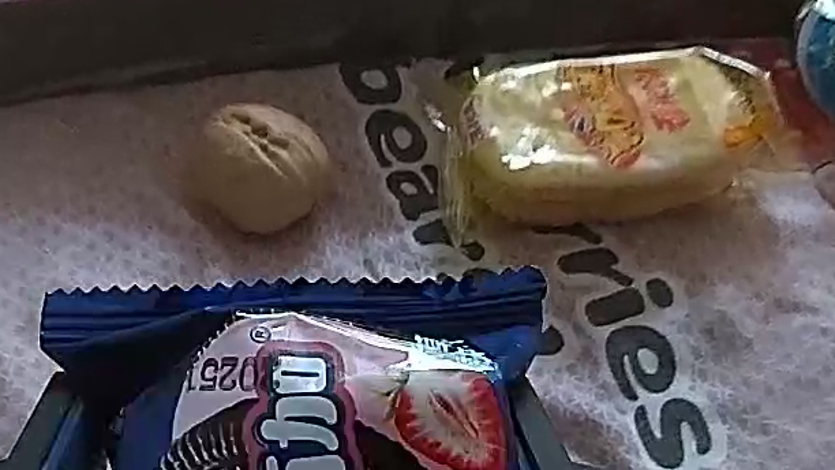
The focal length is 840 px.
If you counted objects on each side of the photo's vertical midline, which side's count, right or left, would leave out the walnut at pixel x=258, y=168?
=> Right
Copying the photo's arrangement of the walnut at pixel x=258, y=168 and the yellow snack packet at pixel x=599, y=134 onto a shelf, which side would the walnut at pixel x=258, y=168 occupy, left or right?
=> Left
